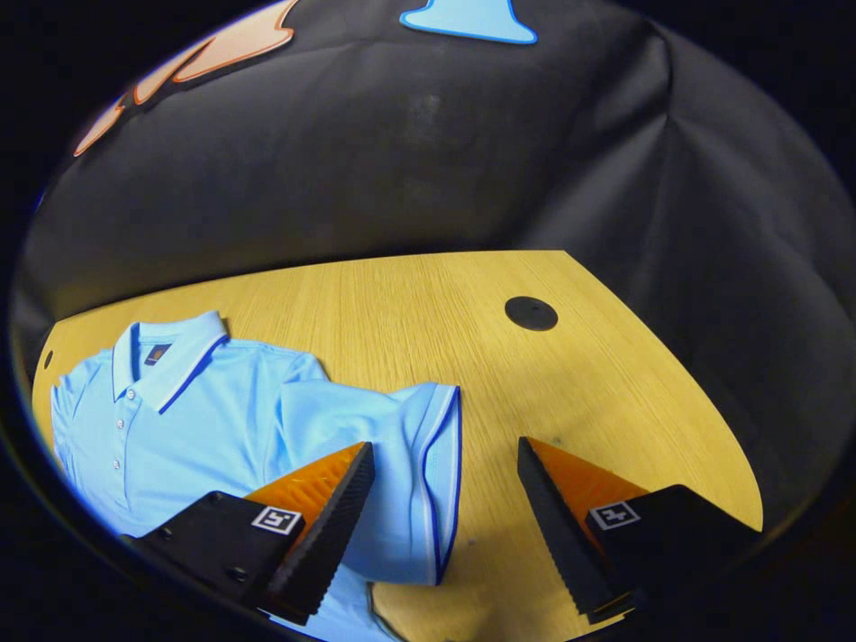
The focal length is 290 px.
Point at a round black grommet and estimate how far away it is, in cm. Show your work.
Position in the image: (531, 313)
Edges: (504, 306), (558, 320)
Size in the image = sqrt((558 - 504)^2 + (320 - 306)^2) = 56 px
Physical size ≈ 5.7 cm
Distance from the camera = focal length * physical size / size in the image = 290 * 5.7 / 56 = 29.5 cm
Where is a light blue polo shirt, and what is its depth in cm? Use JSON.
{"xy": [223, 416], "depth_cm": 15.2}
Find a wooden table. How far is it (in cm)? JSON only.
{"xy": [592, 381], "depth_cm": 21.2}
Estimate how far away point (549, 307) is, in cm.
29.0
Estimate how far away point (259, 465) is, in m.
0.133
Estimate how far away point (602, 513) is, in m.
0.063
